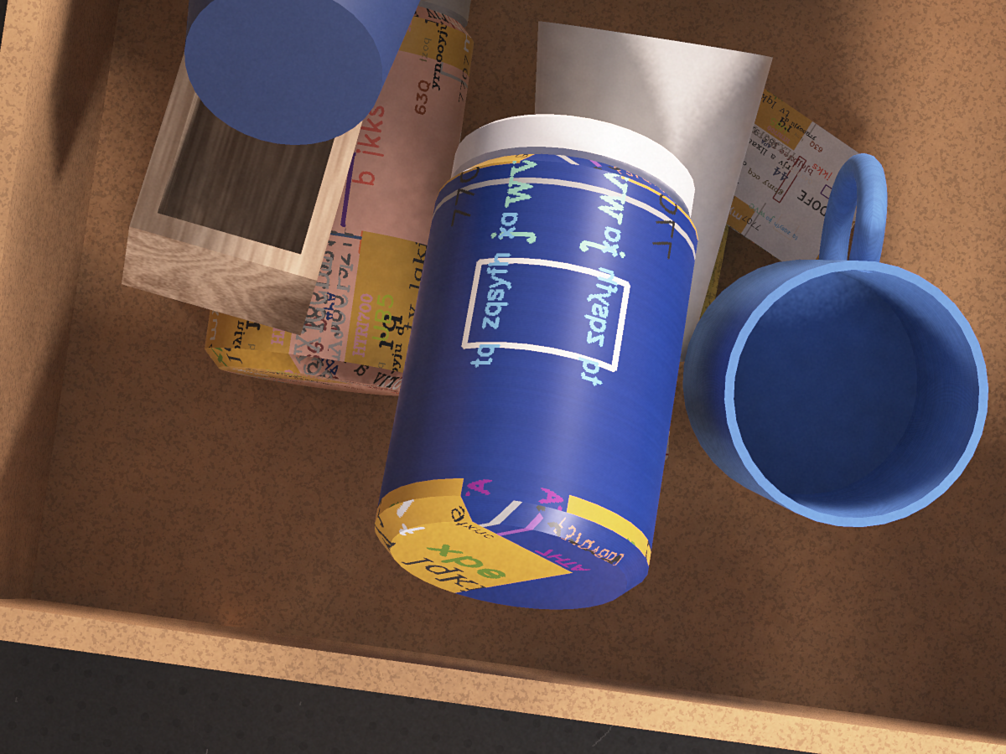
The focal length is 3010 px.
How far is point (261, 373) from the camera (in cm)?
109.6
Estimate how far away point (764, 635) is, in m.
1.137
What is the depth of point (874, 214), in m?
0.984
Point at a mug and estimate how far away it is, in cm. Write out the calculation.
Location: (838, 374)
Endpoints: (743, 485), (934, 286)
Size in the image = √((934 − 743)² + (485 − 286)²) = 276 px
True size ≈ 9.3 cm
Distance = focal length × true size ÷ size in the image = 3010 × 9.3 ÷ 276 = 101.4 cm
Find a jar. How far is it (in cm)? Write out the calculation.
Location: (541, 365)
Endpoints: (502, 604), (577, 116)
Size in the image = √((577 − 502)² + (604 − 116)²) = 494 px
True size ≈ 16.0 cm
Distance = focal length × true size ÷ size in the image = 3010 × 16.0 ÷ 494 = 97.5 cm
